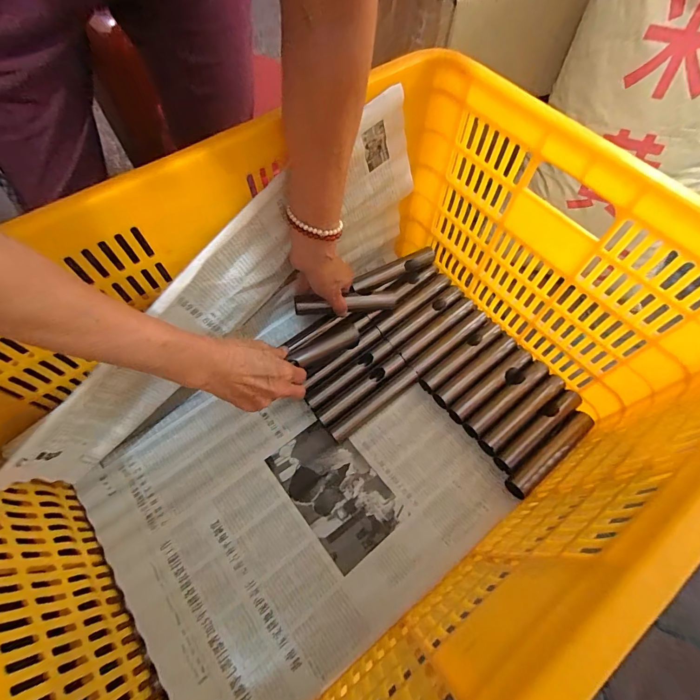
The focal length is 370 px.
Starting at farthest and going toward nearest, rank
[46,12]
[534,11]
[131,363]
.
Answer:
1. [534,11]
2. [46,12]
3. [131,363]

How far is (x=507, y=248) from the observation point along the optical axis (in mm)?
444

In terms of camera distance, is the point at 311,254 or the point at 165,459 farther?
the point at 165,459

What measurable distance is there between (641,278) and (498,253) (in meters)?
0.155

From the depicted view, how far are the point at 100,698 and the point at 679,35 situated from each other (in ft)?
3.818

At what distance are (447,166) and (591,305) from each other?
0.229 metres

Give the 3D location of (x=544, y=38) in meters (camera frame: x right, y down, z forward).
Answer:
(0.383, -0.615, 0.737)

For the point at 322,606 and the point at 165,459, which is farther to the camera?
the point at 165,459

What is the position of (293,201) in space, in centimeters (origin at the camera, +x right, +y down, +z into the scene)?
(-5.6, -14.7, 37.0)

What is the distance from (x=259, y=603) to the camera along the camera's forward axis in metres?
0.395

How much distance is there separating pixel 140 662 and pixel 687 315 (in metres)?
0.601

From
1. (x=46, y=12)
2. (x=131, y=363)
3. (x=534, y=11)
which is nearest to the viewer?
(x=131, y=363)

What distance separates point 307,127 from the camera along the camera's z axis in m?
0.304

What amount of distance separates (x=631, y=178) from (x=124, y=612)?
0.625m

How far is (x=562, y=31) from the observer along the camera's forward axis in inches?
29.48

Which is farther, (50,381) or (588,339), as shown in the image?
(588,339)

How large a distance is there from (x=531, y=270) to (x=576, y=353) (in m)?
0.117

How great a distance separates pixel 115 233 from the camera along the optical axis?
1.016 ft

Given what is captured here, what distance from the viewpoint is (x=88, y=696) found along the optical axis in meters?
0.301

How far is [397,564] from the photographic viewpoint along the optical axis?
1.342 ft

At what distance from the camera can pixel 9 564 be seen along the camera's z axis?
1.003 feet

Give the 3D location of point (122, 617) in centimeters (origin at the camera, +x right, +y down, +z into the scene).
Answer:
(-23.2, 27.2, 38.0)

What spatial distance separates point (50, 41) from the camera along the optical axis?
1.226 ft
